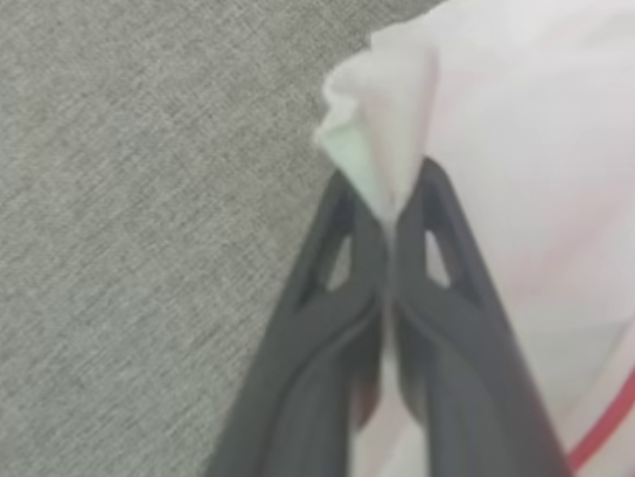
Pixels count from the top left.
Depth of the surface at (620,261) from the viewer? [m] Just the number.
Answer:
0.165
Give me the range from the camera to the surface at (167,373). [m] Just the number.
Answer:
0.181
Give me the depth of the surface at (556,329). [m] Just the number.
Answer:
0.164
what depth is the surface at (122,75) at
[m] Just the number.
Answer:
0.193
please estimate depth for the surface at (553,273)
[m] Just the number.
Answer:
0.166
quick q: the surface at (622,258) under 0.1 metres from the cam? Reply YES or NO.
Answer:
NO
What distance is the surface at (624,426) from the camera at? [m] Just the number.
Answer:
0.157
Measure how far the surface at (553,273) and the surface at (624,426) are from each other. [m] Just the number.
Answer:
0.033
